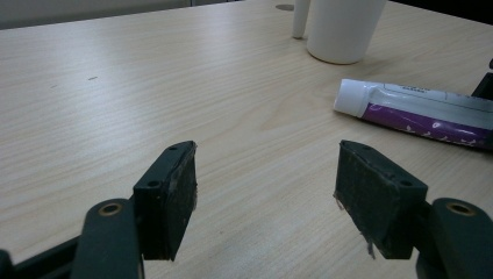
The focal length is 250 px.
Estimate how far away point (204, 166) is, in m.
0.166
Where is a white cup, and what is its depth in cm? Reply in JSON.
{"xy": [344, 20], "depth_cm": 25.7}
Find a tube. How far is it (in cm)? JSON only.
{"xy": [445, 116], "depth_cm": 18.6}
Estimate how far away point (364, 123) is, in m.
0.210
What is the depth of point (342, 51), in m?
0.278
